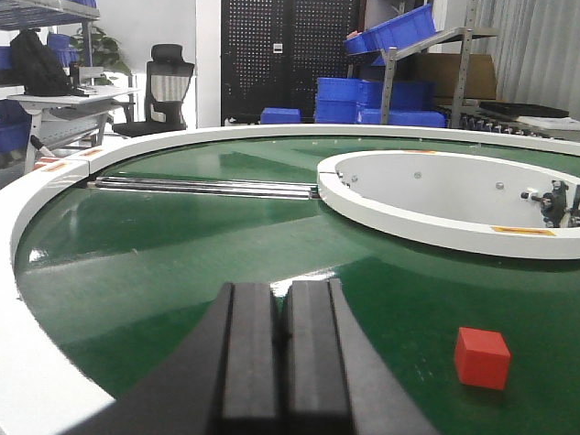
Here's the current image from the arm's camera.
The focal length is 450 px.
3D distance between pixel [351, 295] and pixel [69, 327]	29.6 cm
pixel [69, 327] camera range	44.1 cm
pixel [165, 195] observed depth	86.2 cm
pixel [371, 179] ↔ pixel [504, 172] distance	31.6 cm
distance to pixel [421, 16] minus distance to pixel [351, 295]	202.4 cm
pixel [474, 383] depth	39.1 cm
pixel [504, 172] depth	112.5 cm
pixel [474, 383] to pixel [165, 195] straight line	63.8 cm
